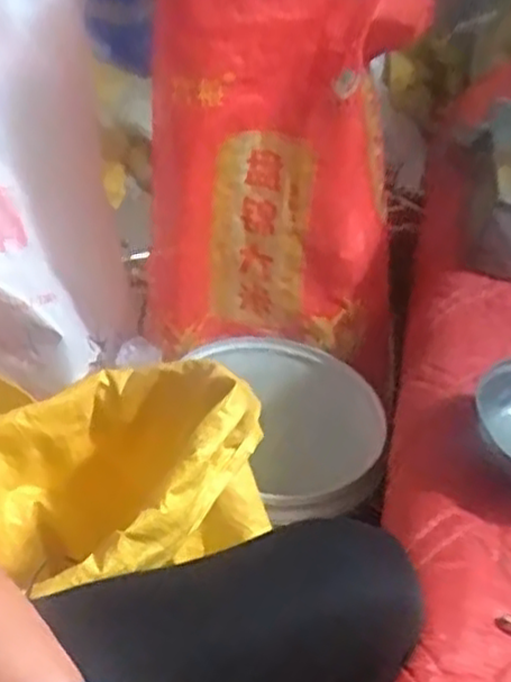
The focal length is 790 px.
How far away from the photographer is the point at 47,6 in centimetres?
103.3

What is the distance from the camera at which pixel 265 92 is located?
0.896m

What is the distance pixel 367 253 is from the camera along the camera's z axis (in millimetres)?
1030

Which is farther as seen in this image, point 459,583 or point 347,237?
point 347,237

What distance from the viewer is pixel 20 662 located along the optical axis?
0.357 meters

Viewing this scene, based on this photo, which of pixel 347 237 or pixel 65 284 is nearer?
pixel 347 237

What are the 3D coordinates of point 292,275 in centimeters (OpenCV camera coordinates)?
(4.5, -7.9, 99.1)

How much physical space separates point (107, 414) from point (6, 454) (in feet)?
0.337

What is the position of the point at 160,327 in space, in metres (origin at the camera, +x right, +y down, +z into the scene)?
(-0.128, -0.017, 1.059)

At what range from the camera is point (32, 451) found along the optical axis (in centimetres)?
75.3

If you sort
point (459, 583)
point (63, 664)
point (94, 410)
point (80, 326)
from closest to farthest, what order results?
point (63, 664), point (459, 583), point (94, 410), point (80, 326)

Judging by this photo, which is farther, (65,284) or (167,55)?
(65,284)

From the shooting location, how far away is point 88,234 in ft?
3.799

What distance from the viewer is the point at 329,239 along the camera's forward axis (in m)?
0.967

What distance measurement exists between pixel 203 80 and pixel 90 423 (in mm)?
388

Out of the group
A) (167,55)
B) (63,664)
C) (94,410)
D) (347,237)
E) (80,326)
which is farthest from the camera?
(80,326)

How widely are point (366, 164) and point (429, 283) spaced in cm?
18.6

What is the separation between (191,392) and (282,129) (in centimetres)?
37.2

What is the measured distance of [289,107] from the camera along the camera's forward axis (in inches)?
35.65

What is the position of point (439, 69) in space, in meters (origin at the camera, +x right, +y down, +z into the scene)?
(0.494, -0.724, 2.226)

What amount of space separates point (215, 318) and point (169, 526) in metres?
0.479

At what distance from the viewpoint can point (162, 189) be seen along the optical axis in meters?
0.989
